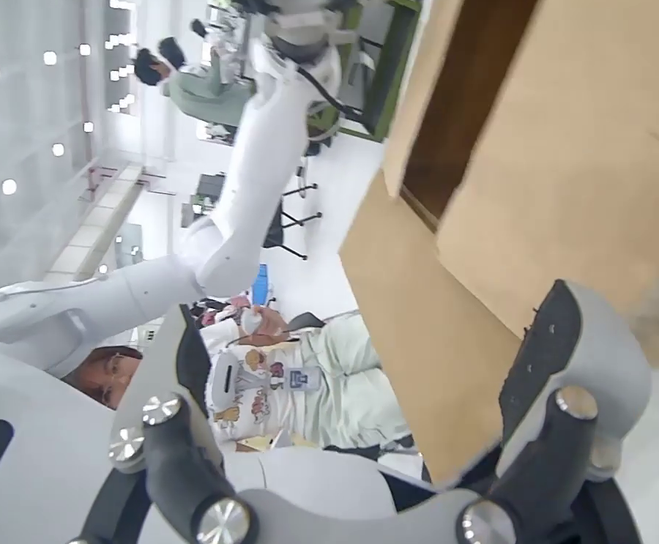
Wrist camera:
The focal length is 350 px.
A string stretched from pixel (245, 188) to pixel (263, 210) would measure 0.041 metres.
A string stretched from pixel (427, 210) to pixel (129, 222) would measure 6.646 metres.
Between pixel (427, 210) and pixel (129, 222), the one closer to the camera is pixel (427, 210).
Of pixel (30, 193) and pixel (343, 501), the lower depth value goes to pixel (343, 501).
